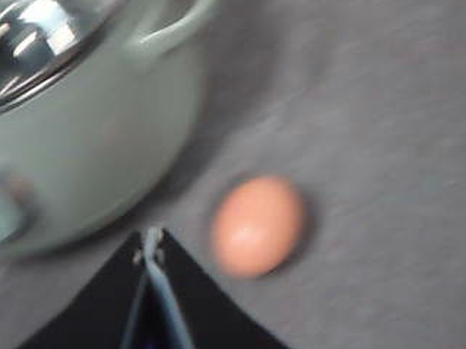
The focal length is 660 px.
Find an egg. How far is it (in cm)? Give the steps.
Pixel: (259, 225)
Endpoints: (222, 200), (293, 254)
Apparent span = sqrt((293 - 222)**2 + (254 - 200)**2) = 89 px
True span ~ 4.8 cm
Depth = focal length * true span / apparent span = 660 * 4.8 / 89 = 35.6 cm
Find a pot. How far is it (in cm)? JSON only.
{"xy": [66, 137], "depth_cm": 33.2}
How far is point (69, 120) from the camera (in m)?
0.33
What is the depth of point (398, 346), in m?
0.32
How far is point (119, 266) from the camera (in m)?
0.11
